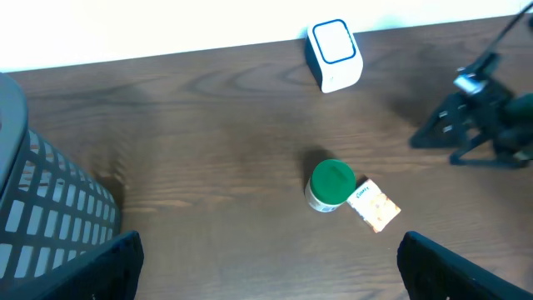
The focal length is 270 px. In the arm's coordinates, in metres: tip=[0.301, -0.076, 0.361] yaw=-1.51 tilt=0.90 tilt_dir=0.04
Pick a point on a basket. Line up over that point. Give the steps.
Basket: at (60, 212)
Where the gripper would land: (261, 270)
Error right in the image ≈ -0.218 m
Error up in the image ≈ 0.050 m
Image right, in the arm's axes = (cos(yaw), sin(yaw)) = (cos(-1.51), sin(-1.51)) = (0.061, -0.998)
Image up, in the arm's axes = (-sin(yaw), cos(yaw)) = (0.998, 0.061)
Move = error right * image right + error up * image up = -0.218 * (0.061, -0.998) + 0.050 * (0.998, 0.061) = (0.037, 0.221) m
Target = tip + move = (0.301, -0.076) + (0.037, 0.221) = (0.338, 0.145) m
Length of the move = sqrt(0.037^2 + 0.221^2) = 0.224 m
Lined up before moving (within 0.02 m)? 0.224 >= 0.02, so no
